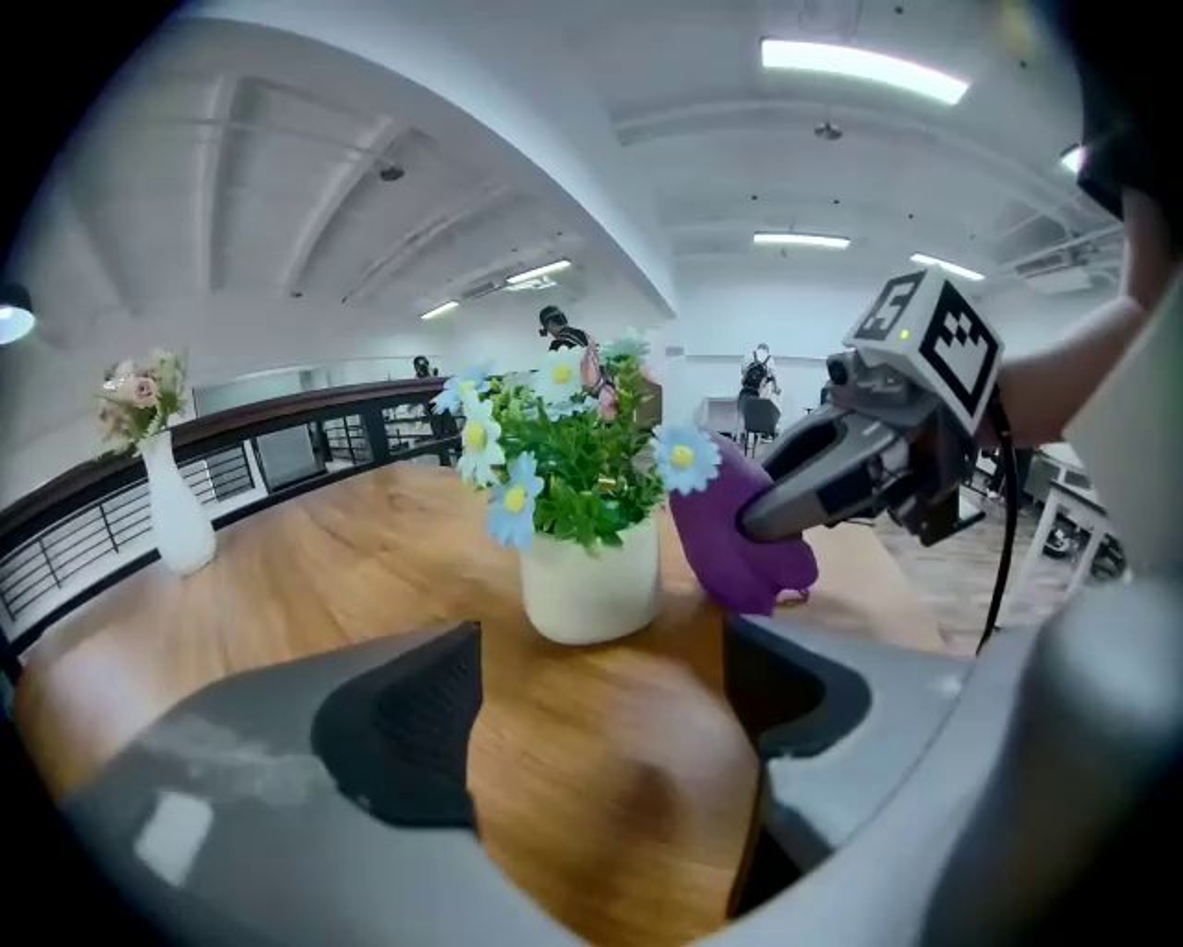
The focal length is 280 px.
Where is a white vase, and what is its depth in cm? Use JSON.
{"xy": [581, 596], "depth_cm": 15.3}
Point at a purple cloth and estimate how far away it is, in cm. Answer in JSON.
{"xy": [742, 574], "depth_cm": 16.4}
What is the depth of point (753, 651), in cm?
6.4
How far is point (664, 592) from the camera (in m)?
0.213
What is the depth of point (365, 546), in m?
0.268
